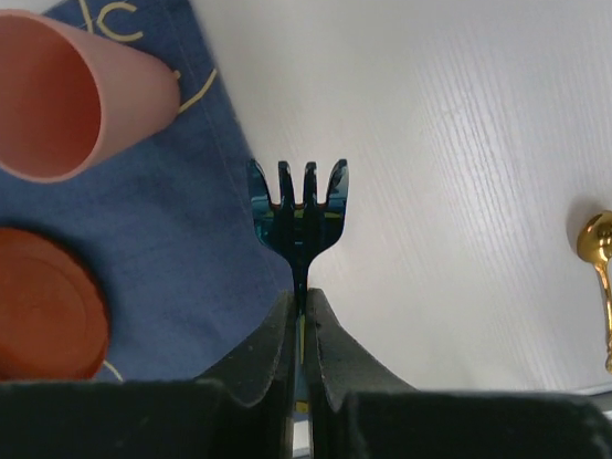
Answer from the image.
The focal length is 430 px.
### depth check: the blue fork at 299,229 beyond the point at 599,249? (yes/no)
No

